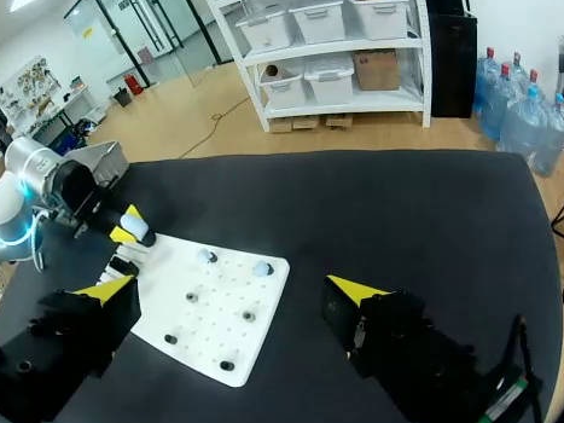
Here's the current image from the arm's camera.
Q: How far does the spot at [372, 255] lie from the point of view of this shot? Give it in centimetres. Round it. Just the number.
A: 28
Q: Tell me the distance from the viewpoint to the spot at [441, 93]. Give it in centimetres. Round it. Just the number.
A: 127
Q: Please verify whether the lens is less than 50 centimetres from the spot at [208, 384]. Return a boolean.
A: True
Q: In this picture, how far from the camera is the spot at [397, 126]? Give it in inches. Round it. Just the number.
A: 58
